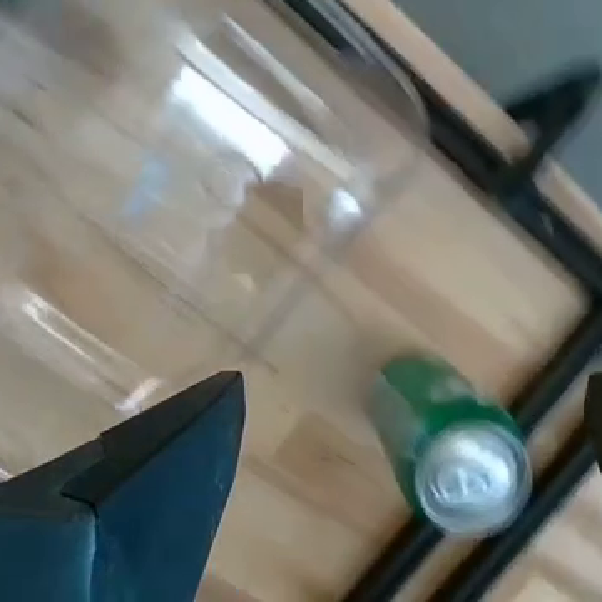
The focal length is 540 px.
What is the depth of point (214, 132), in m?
0.317
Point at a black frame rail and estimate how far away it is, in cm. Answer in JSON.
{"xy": [550, 109], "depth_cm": 32.0}
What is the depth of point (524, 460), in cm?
25.3
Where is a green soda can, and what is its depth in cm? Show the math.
Position in the image: (450, 437)
Edges: (393, 467), (510, 417)
Size in pixels = √((510 - 393)² + (467 - 417)²) = 127 px
Physical size ≈ 6.0 cm
Distance = focal length × physical size / size in pixels = 540 × 6.0 / 127 = 25.5 cm
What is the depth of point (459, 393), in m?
0.269
